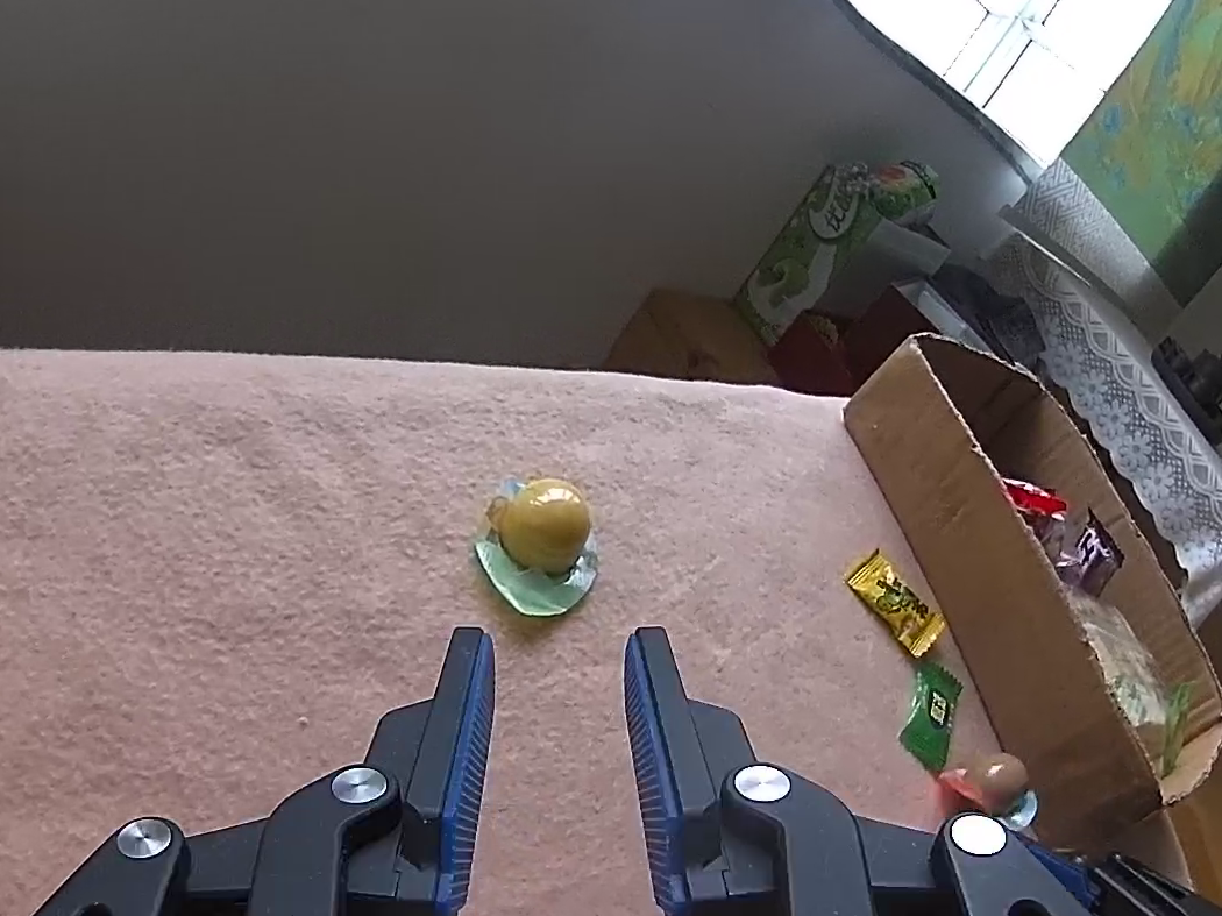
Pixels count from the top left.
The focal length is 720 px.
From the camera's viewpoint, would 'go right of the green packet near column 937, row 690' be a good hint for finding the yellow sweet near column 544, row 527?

no

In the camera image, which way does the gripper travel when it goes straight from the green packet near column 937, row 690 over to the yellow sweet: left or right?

left

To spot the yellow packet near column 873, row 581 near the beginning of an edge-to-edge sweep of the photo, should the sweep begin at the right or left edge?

right

